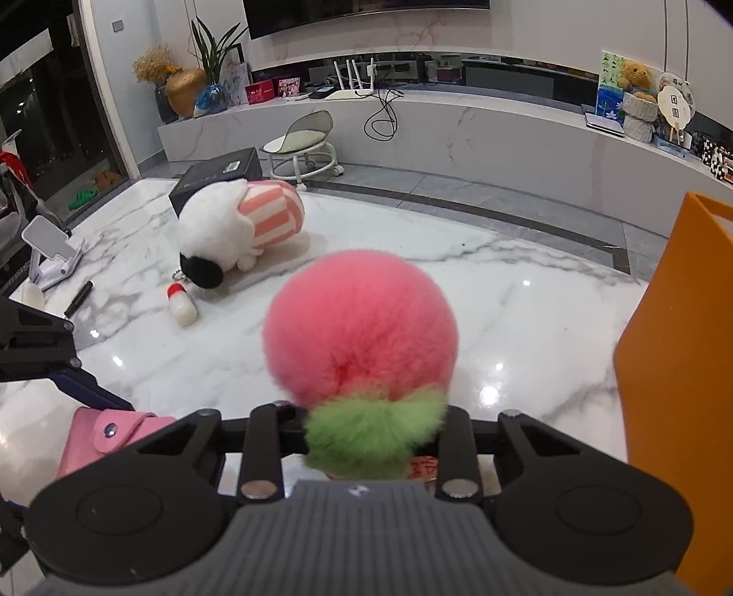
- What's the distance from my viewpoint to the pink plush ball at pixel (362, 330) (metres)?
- The camera is 0.105 metres from the pink plush ball at pixel (362, 330).
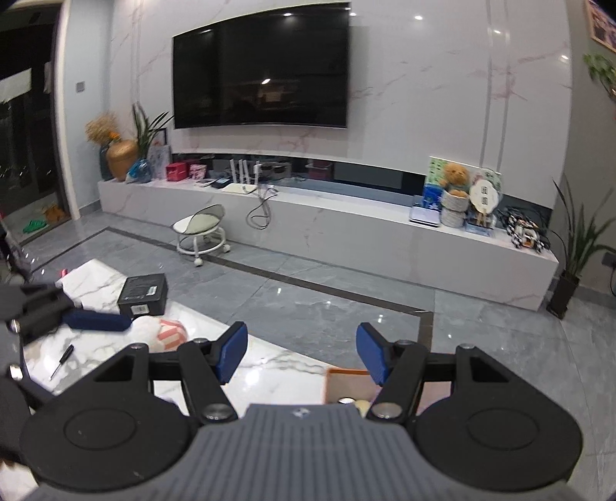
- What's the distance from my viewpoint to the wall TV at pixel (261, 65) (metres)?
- The camera is 1.324 metres from the wall TV at pixel (261, 65).
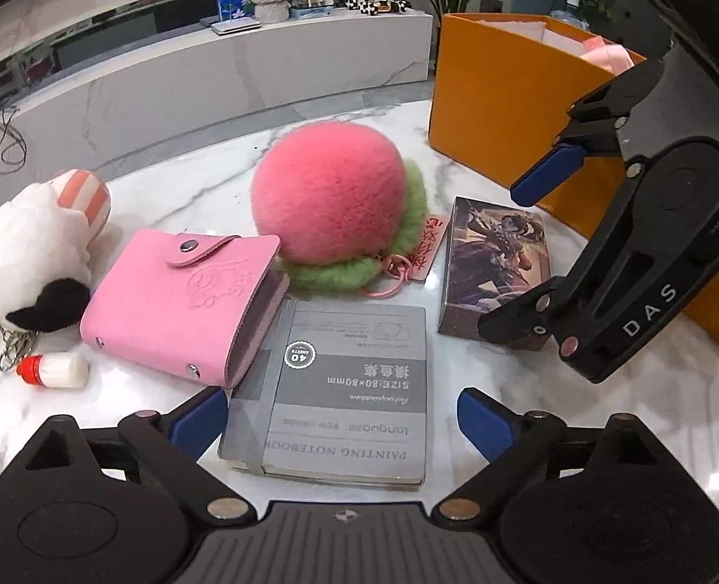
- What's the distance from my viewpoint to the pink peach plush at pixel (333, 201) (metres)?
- The camera is 0.175 metres from the pink peach plush at pixel (333, 201).
